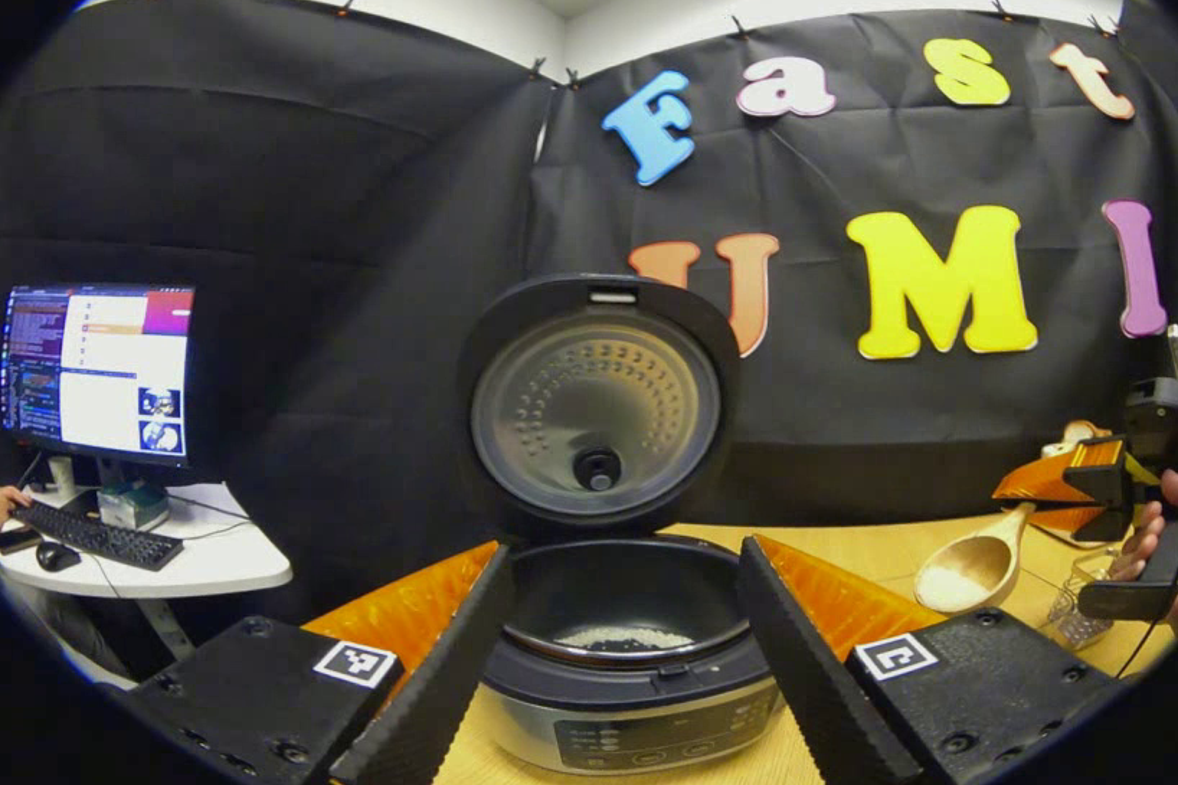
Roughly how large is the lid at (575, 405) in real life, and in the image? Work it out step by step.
True size ≈ 20.1 cm
Edges: (467, 412), (733, 397)
Size in the image = sqrt((733 - 467)^2 + (412 - 397)^2) = 266 px
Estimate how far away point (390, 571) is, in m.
0.78
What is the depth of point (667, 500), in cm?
37.6
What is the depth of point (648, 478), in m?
0.37
